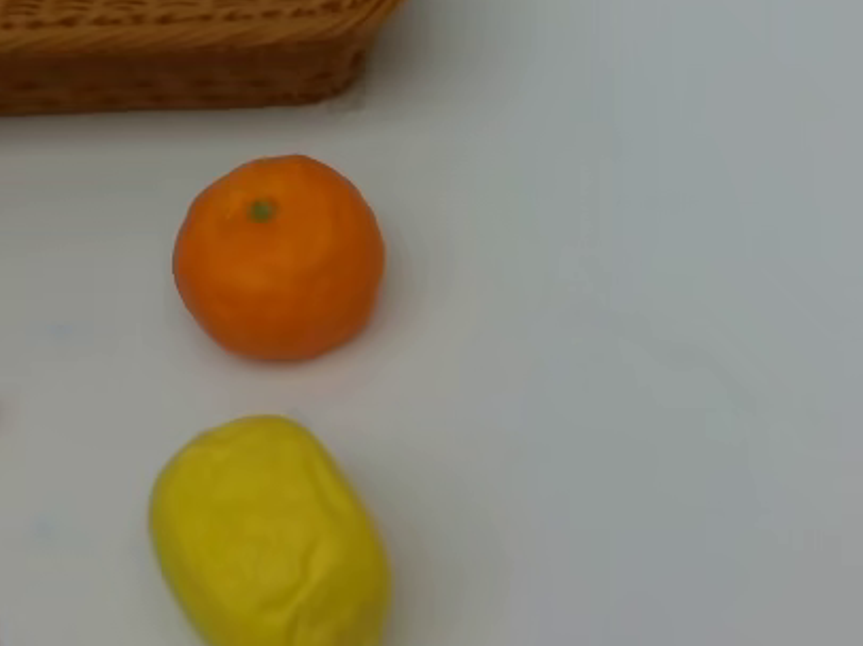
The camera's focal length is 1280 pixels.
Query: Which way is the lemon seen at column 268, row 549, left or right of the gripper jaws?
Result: The lemon seen at column 268, row 549? left.
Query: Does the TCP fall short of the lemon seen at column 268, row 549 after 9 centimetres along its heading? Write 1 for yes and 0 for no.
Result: 1
